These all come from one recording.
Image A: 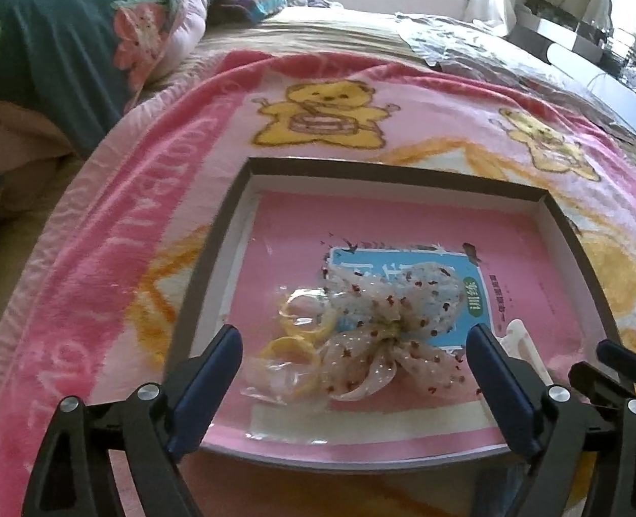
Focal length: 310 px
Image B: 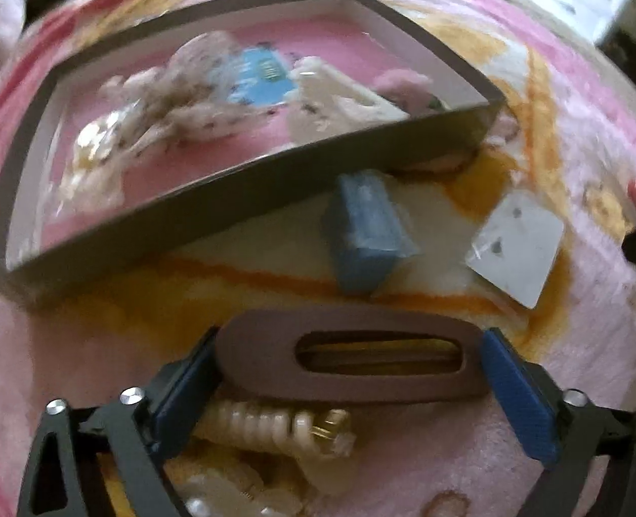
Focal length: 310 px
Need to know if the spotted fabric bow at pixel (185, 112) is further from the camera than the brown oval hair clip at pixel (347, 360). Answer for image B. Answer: yes
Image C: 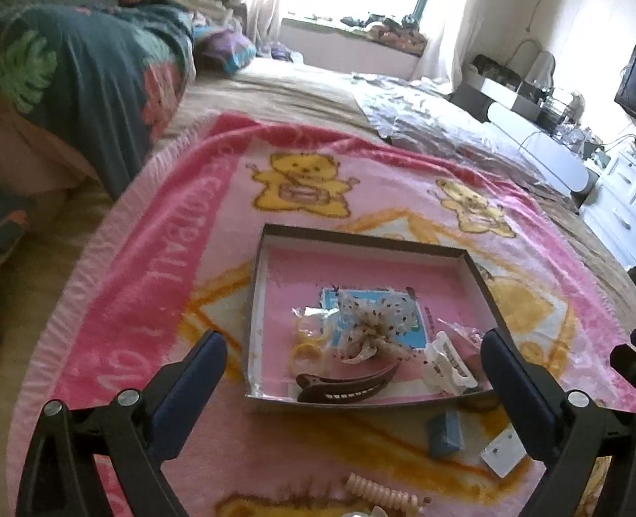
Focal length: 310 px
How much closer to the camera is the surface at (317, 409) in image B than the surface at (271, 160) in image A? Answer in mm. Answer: 177
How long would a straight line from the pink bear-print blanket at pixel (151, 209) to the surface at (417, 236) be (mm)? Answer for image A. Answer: 258
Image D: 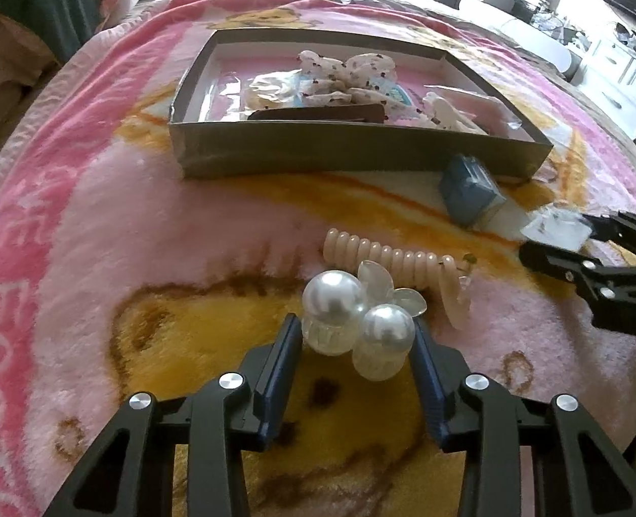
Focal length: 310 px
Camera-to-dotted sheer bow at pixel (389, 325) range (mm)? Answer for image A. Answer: 178
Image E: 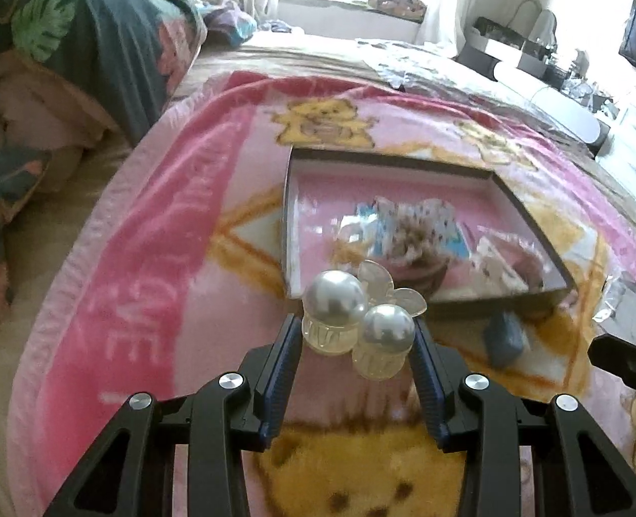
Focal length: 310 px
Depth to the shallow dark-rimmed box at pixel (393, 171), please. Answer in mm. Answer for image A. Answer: 264
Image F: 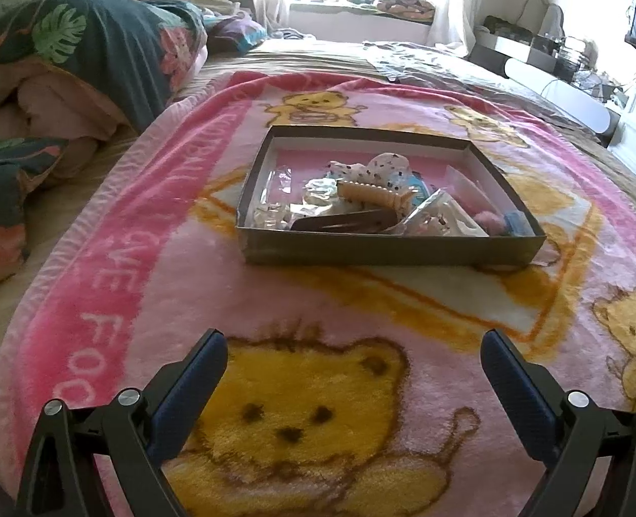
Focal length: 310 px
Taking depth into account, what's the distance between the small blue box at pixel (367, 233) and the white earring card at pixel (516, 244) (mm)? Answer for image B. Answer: 78
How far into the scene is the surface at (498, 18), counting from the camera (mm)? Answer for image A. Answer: 1641
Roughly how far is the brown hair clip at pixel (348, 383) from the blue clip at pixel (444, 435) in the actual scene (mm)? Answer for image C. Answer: 104
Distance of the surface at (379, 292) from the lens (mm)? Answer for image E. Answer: 115
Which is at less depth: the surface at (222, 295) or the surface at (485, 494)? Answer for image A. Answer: surface at (485, 494)
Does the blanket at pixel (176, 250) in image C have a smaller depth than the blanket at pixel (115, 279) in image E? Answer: no
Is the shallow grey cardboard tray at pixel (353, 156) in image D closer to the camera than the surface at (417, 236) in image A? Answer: yes
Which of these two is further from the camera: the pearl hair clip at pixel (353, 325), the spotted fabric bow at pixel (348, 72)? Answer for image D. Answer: spotted fabric bow
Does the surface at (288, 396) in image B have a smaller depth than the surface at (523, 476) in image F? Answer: yes
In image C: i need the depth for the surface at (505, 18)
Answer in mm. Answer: 1873
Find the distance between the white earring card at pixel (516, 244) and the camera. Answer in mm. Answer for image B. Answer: 125
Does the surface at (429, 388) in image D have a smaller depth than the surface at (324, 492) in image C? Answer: yes
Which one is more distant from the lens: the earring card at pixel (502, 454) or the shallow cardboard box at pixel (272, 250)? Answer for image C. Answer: shallow cardboard box
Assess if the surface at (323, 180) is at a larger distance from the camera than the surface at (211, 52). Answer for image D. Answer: no
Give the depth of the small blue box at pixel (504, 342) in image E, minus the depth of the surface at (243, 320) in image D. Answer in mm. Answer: 87
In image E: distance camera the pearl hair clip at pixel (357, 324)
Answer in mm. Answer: 106
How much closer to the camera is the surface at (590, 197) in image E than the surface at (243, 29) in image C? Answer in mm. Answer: 1412
